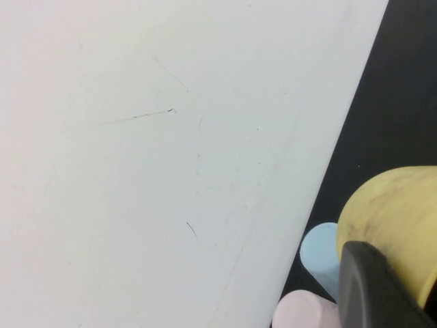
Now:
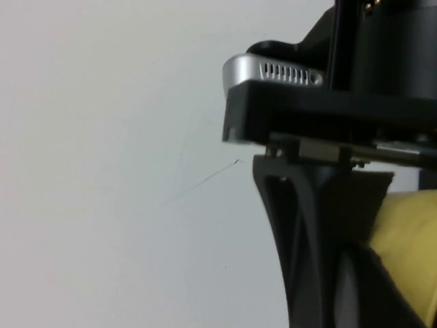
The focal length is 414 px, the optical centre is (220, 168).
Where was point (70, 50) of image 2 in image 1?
out of view
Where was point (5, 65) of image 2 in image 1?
out of view
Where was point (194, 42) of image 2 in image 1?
out of view
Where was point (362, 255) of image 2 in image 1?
on the gripper
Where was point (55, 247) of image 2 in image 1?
out of view
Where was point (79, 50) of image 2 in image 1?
out of view
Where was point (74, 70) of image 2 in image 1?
out of view
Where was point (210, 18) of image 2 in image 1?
out of view
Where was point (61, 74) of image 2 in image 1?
out of view
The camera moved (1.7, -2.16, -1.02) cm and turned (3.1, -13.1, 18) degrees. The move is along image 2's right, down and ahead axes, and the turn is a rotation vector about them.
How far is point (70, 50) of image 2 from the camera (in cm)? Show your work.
In image 1: out of view, so can't triangulate
Depth ~ 39.3 cm
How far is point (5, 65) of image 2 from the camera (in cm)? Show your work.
In image 1: out of view, so can't triangulate
Depth ~ 37.4 cm
